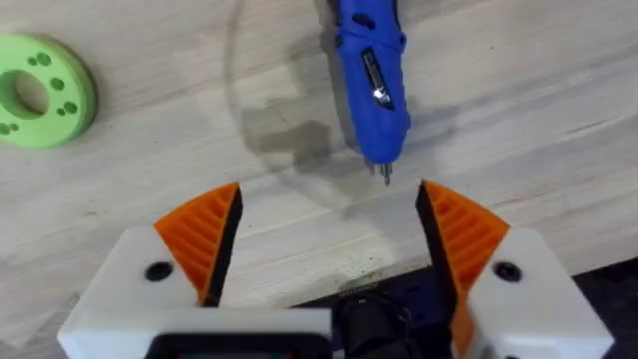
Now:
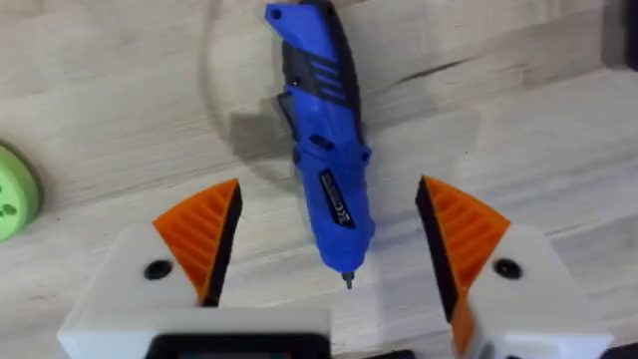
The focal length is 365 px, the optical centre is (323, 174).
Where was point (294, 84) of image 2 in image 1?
out of view
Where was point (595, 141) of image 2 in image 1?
[610, 33]
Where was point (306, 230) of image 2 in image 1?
[344, 131]
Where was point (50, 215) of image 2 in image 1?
[104, 122]
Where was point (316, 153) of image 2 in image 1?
[358, 32]
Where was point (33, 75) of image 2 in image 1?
out of view
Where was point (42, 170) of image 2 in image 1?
[97, 74]
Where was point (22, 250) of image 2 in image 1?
[75, 161]
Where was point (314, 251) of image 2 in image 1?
[352, 155]
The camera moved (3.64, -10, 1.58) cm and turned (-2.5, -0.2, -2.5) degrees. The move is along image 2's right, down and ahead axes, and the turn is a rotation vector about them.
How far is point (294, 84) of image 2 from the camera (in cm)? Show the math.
In image 1: out of view, so can't triangulate
Depth by eye ≈ 23.5 cm
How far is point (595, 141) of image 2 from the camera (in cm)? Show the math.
In image 1: (610, 33)
Lens distortion: small
With the camera's turn undone = (610, 33) rotated by (2.5, 0.2, 2.5) degrees = (623, 27)
Shift in y = 27 − 141 = -114 px
Pixels from centre = 27 − 174 = -147 px
Depth = (focal length × move down − pixels from centre × move ahead) / shift = (365 × (-10) − (-147) × 1.58) / (-114) = (-3650 − (-232.26)) / (-114) = -3417.74 / (-114) = 30.0 cm
